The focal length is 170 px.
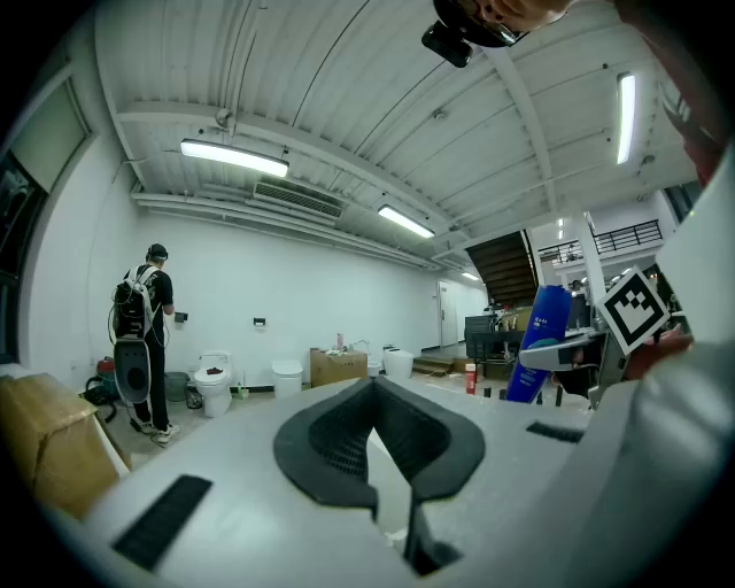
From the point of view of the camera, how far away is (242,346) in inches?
84.11

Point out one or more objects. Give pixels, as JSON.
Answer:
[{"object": "blue bottle", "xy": [541, 343]}]

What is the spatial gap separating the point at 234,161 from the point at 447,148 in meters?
2.302

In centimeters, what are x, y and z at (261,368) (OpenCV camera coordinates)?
(-159.7, 117.2, 221.9)

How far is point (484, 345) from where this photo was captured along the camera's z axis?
282.1 cm

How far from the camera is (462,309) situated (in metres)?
5.902

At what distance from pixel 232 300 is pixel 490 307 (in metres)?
4.839

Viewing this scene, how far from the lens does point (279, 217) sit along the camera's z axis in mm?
2276

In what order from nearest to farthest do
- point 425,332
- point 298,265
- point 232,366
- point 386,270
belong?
1. point 232,366
2. point 298,265
3. point 386,270
4. point 425,332

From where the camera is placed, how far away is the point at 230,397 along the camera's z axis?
1.593 metres

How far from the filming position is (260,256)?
2.492 metres

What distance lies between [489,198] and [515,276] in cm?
248.0

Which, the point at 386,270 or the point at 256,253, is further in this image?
the point at 386,270

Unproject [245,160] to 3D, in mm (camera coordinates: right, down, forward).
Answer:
(-1243, -1312, 1281)

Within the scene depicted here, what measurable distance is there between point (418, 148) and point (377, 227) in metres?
1.831

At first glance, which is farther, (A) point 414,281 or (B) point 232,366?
(A) point 414,281

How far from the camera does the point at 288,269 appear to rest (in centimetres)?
273.6

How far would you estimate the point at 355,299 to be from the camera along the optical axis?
3.394m
